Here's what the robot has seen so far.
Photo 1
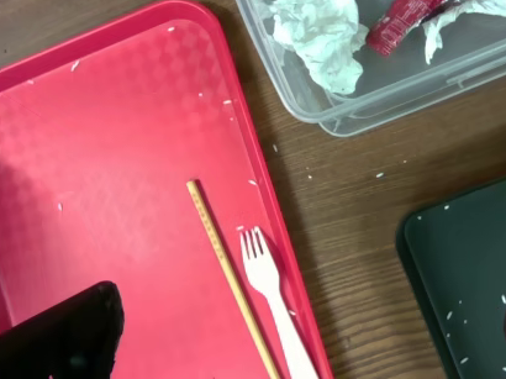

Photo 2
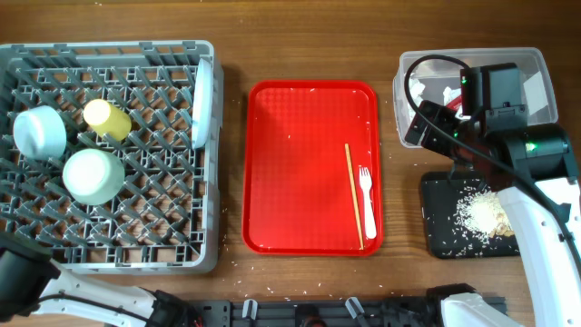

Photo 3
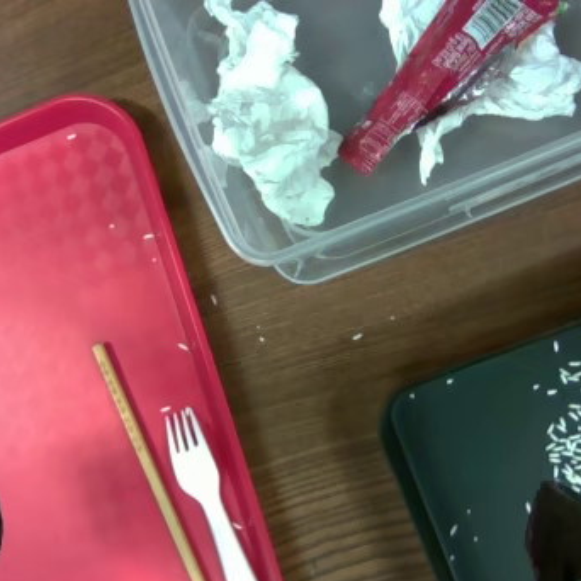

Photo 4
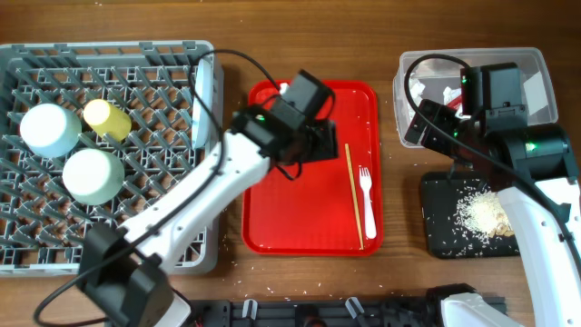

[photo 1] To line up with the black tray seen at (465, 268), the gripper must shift right.
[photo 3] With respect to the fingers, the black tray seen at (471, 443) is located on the right.
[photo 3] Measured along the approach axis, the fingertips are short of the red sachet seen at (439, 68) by 249 mm.
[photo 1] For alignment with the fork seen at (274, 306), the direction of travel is left.
